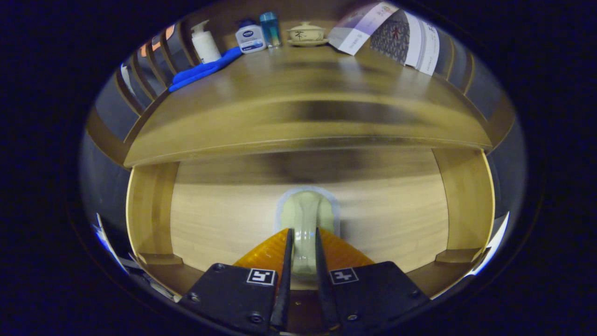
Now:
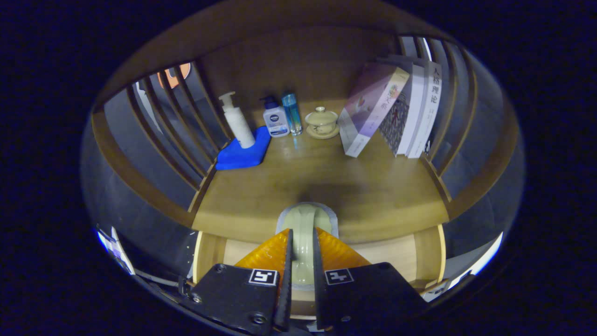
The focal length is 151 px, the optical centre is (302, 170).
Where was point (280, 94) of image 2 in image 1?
[257, 15]
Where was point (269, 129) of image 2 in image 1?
[241, 45]
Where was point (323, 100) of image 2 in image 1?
[309, 20]
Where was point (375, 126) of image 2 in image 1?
[374, 25]
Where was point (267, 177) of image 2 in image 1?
[223, 77]
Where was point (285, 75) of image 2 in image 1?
out of view
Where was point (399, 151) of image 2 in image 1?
[408, 60]
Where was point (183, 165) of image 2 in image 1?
[136, 91]
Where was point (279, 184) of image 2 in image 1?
[237, 77]
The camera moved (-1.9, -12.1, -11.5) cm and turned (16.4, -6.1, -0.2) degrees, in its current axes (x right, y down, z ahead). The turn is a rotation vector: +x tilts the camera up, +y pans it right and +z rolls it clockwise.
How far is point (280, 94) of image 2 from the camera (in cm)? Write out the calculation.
Match in image 1: (257, 15)
Lens distortion: too large to triangulate
Depth by eye ≈ 34.1 cm
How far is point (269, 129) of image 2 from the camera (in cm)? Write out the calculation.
Match in image 1: (241, 45)
Lens distortion: too large to triangulate
Depth by eye ≈ 39.0 cm
